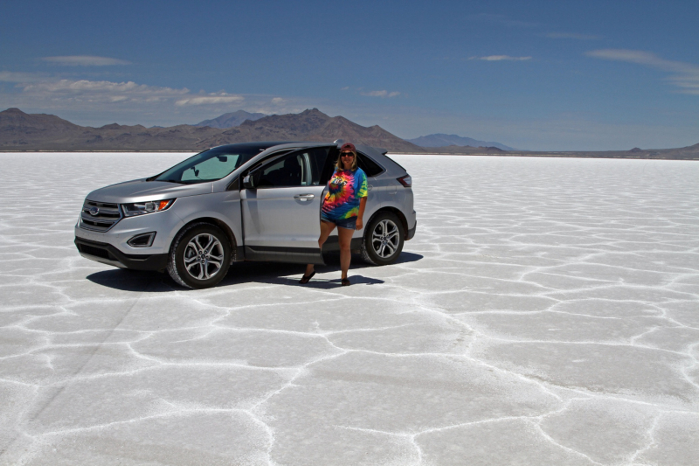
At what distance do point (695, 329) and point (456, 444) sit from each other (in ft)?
11.4

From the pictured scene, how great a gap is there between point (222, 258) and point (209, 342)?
217 centimetres

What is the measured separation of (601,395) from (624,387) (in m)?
0.26

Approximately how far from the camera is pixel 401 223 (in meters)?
9.37

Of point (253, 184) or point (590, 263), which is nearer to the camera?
point (253, 184)

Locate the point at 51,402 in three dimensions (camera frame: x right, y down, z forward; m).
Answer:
(-1.81, 1.03, 4.29)

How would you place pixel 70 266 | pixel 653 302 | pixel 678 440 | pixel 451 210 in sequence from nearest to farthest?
1. pixel 678 440
2. pixel 653 302
3. pixel 70 266
4. pixel 451 210

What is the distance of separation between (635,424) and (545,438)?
0.61 m

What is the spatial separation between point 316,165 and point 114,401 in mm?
4630

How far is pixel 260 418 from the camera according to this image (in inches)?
160

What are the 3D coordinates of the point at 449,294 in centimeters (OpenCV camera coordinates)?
(106, 65, 749)

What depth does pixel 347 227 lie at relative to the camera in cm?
768

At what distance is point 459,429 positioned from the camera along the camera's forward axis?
392cm

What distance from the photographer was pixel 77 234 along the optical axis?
7.88m

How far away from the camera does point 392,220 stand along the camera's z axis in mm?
9180

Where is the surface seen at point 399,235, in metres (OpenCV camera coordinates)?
(0.66, 0.03, 9.33)

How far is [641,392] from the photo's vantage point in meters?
4.55

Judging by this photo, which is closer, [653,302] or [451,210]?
[653,302]

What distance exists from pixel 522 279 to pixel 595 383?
3.65m

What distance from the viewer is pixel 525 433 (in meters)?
3.88

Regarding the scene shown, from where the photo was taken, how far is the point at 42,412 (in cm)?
413

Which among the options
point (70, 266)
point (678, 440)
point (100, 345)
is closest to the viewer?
point (678, 440)
